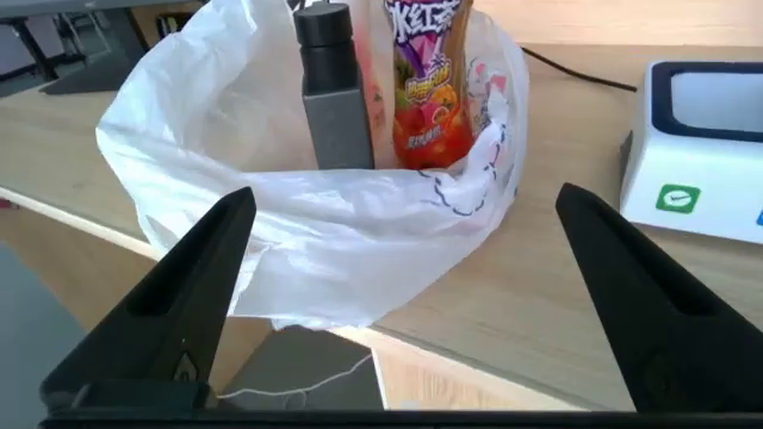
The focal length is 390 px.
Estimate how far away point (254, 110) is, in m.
0.32
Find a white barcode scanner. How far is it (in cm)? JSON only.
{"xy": [699, 136], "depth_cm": 21.9}
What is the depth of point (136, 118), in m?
0.23
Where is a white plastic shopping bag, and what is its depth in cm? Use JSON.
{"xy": [346, 227], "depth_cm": 20.3}
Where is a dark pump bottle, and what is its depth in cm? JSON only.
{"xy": [334, 88], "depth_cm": 20.4}
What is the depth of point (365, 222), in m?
0.21
